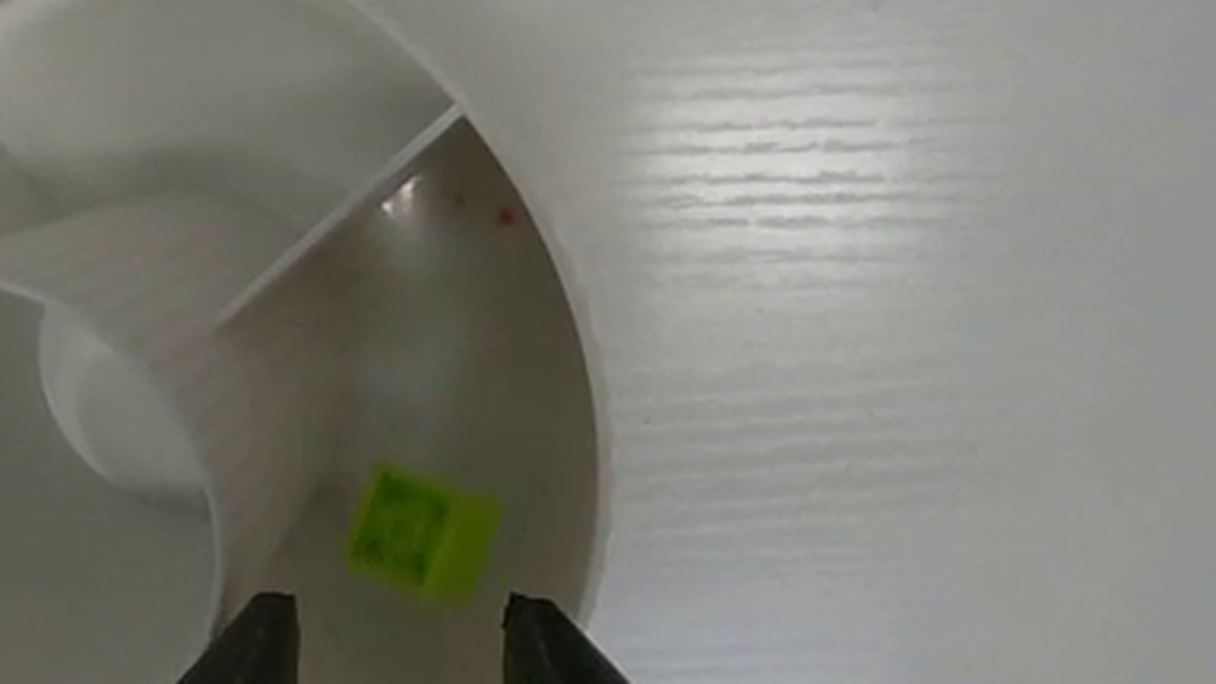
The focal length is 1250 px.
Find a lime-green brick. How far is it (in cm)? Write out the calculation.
Pixel: (422, 533)
Edges: (359, 514), (485, 556)
Size in pixels = √((485 - 359)² + (556 - 514)²) = 133 px
Real size ≈ 2.5 cm
Distance = focal length · real size / size in pixels = 1250 · 2.5 / 133 = 23.5 cm
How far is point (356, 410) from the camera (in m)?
0.23
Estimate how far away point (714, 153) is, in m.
0.24
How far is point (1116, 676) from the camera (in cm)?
25.6
